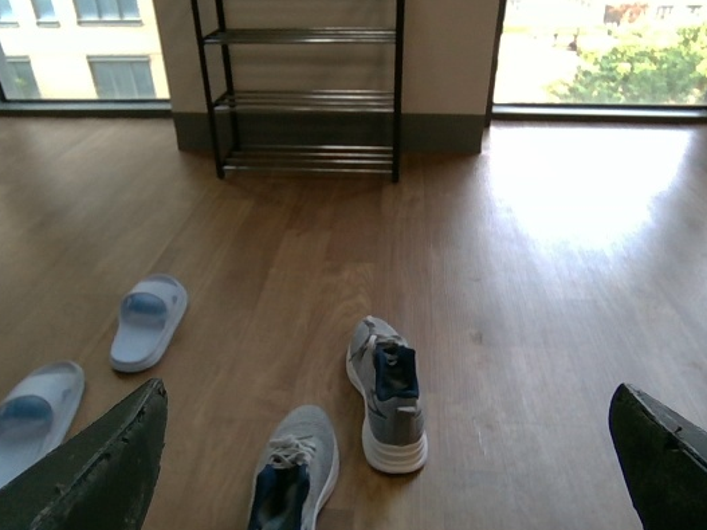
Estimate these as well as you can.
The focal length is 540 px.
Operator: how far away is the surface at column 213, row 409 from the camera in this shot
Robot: It's about 75.9 cm away.
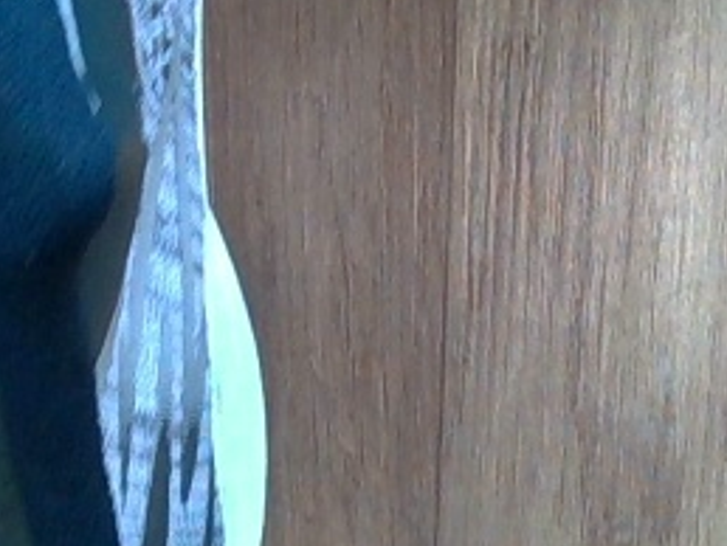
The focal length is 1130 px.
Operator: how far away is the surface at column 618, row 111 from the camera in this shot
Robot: It's about 19.0 cm away.
